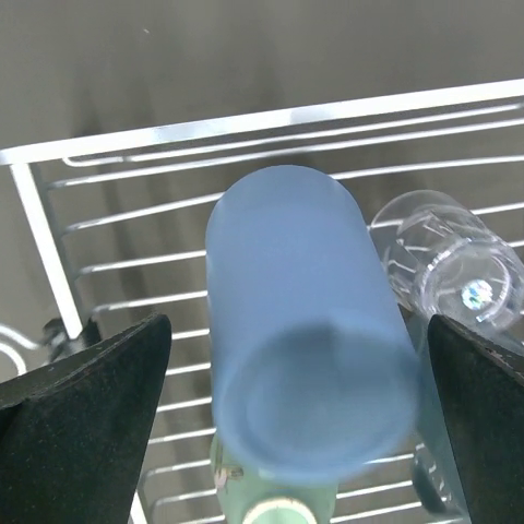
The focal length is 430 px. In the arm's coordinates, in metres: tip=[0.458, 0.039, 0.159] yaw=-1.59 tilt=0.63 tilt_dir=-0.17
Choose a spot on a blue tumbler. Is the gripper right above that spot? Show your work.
Blue tumbler: pixel (316, 362)
Spot straight below the gripper: (299, 323)
Error right in the picture: about 0.000 m
Error up in the picture: about 0.004 m
Picture right, in the arm's axes = (cos(yaw), sin(yaw)) = (cos(-1.59), sin(-1.59)) = (-0.019, -1.000)
Picture up, in the arm's axes = (-sin(yaw), cos(yaw)) = (1.000, -0.019)
Move = error right * picture right + error up * picture up = 0.000 * (-0.019, -1.000) + 0.004 * (1.000, -0.019) = (0.004, 0.000) m
Goal = tip + move = (0.458, 0.039) + (0.004, 0.000) = (0.462, 0.039) m
Length of the move = sqrt(0.004^2 + 0.000^2) = 0.004 m
Lined up (within 0.02 m)? 0.004 < 0.02, so yes
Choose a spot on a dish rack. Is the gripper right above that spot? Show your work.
Dish rack: pixel (204, 150)
Spot straight below the gripper: (299, 323)
Error right in the picture: about -0.045 m
Error up in the picture: about 0.059 m
Picture right, in the arm's axes = (cos(yaw), sin(yaw)) = (cos(-1.59), sin(-1.59)) = (-0.019, -1.000)
Picture up, in the arm's axes = (-sin(yaw), cos(yaw)) = (1.000, -0.019)
Move = error right * picture right + error up * picture up = -0.045 * (-0.019, -1.000) + 0.059 * (1.000, -0.019) = (0.060, 0.044) m
Goal = tip + move = (0.458, 0.039) + (0.060, 0.044) = (0.518, 0.083) m
Length of the move = sqrt(0.060^2 + 0.044^2) = 0.074 m
Lined up (within 0.02 m)? 0.074 >= 0.02, so no
